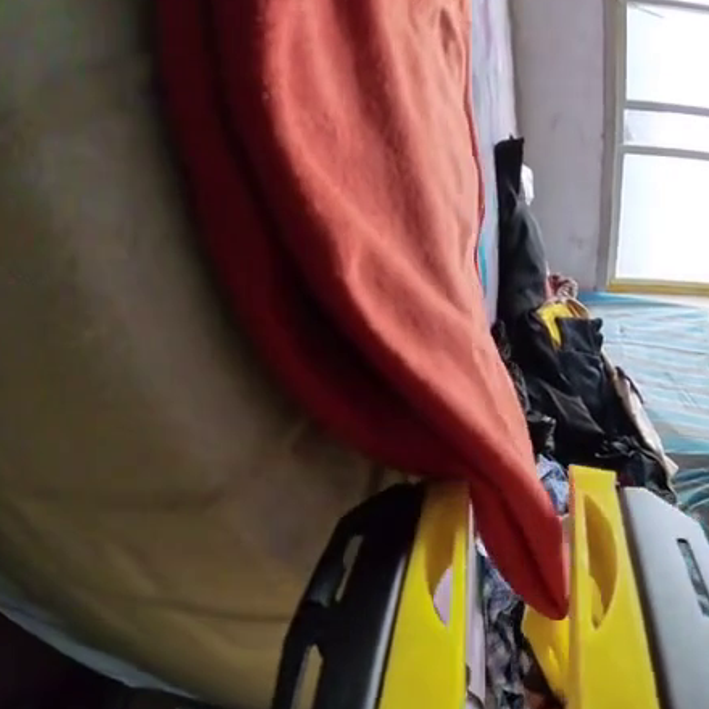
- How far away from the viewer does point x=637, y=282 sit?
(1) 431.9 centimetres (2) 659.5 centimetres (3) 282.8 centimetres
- (3) 282.8 centimetres
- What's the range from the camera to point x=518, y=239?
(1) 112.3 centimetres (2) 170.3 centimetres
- (1) 112.3 centimetres
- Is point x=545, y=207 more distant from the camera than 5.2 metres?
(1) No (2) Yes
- (1) No
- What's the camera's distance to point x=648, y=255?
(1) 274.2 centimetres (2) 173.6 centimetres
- (1) 274.2 centimetres
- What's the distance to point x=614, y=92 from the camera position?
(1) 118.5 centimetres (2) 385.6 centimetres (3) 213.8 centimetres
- (3) 213.8 centimetres
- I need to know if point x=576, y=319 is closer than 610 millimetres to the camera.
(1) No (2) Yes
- (1) No
